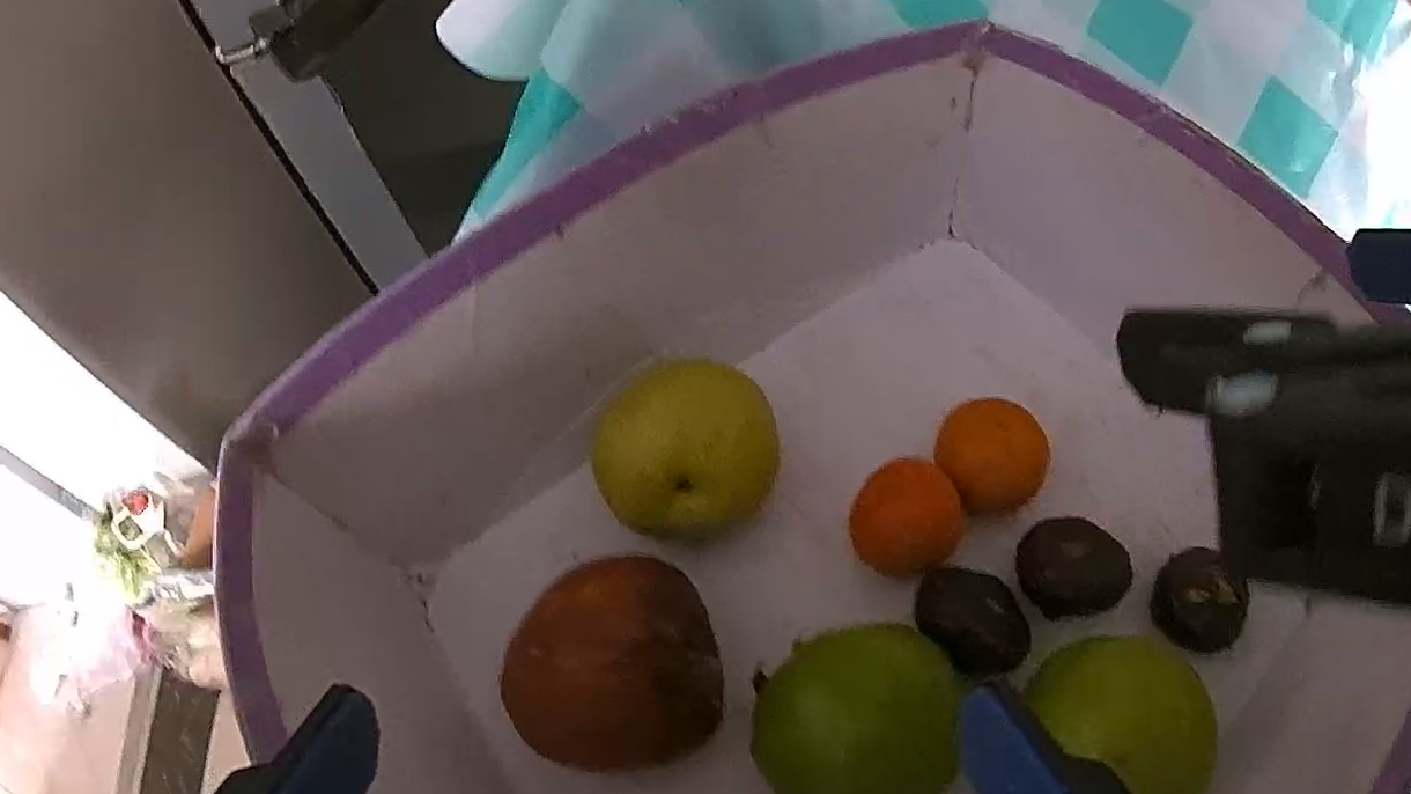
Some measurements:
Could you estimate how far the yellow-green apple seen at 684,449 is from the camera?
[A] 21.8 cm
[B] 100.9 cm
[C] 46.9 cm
A
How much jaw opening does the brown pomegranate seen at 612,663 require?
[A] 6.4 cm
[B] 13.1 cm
A
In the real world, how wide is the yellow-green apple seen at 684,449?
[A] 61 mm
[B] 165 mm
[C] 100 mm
A
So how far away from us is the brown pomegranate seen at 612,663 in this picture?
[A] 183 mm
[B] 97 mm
A
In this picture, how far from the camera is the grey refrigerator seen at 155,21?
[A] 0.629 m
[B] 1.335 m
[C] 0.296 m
C
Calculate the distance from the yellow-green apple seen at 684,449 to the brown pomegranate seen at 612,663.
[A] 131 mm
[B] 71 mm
B
